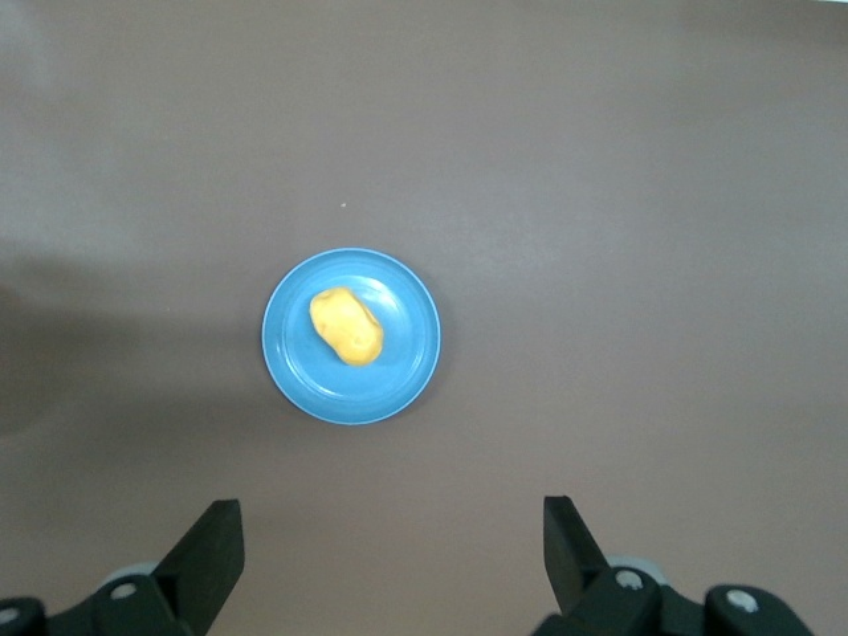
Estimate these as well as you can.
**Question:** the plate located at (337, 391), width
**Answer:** Looks like 19.7cm.

